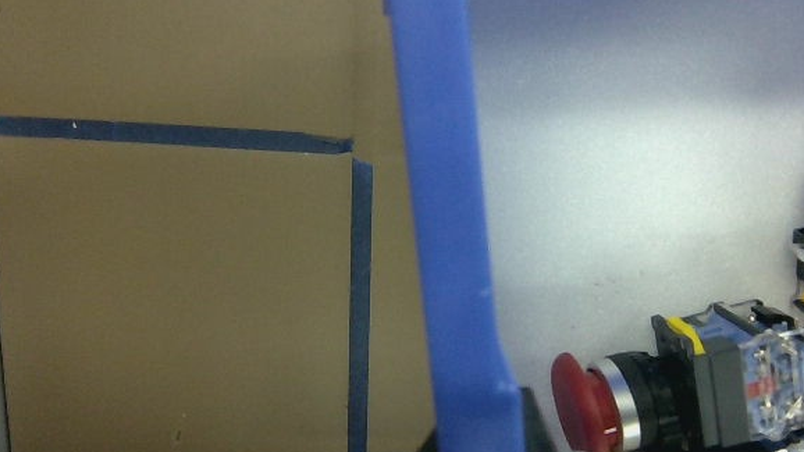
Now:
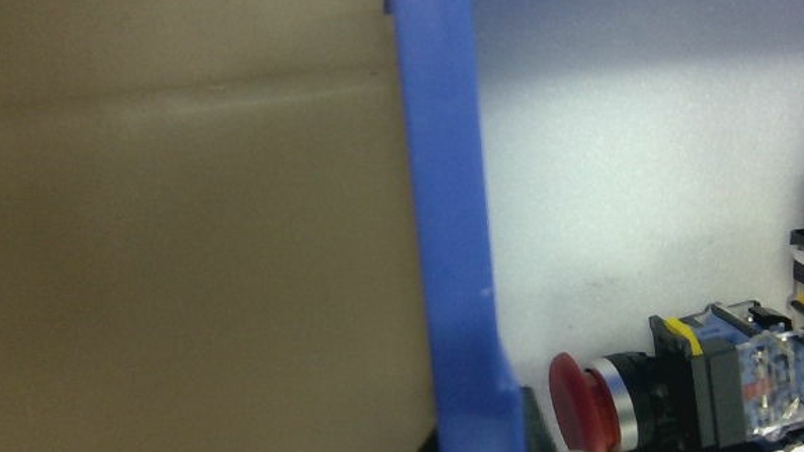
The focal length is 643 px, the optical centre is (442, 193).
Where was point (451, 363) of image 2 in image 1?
moved
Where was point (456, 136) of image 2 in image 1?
moved
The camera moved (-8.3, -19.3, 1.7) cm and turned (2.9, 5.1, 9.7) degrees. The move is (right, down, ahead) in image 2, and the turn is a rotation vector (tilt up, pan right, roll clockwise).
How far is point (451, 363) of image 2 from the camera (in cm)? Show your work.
Same point in image 1: it moved, so can't triangulate
Estimated depth ≈ 11.2 cm
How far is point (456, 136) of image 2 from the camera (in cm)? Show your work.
Same point in image 1: it moved, so can't triangulate
Estimated depth ≈ 10.6 cm
